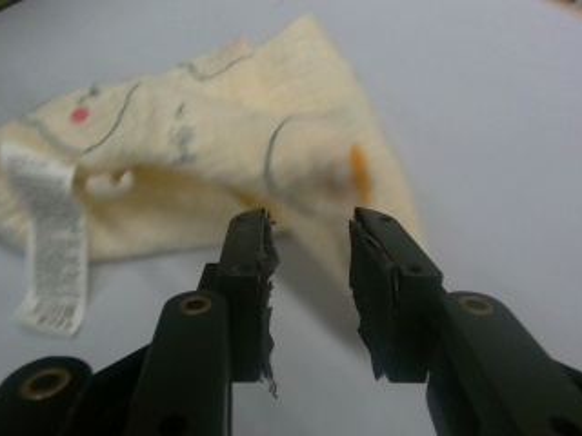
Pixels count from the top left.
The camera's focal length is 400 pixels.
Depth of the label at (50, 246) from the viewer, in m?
Roughly 0.184 meters.
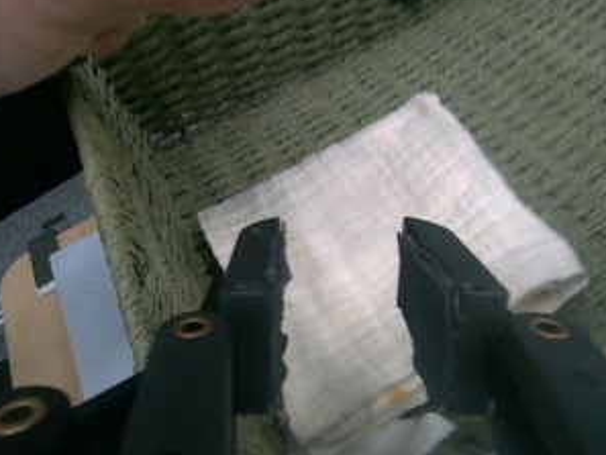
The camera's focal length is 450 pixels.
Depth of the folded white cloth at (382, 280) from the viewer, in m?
Roughly 0.207 meters.
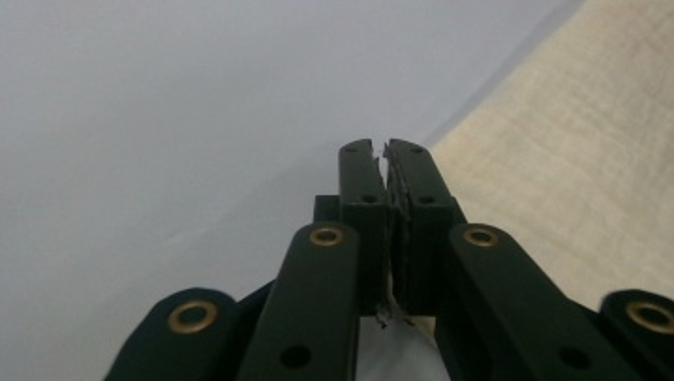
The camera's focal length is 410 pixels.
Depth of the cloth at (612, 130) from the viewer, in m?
Roughly 0.138 meters.
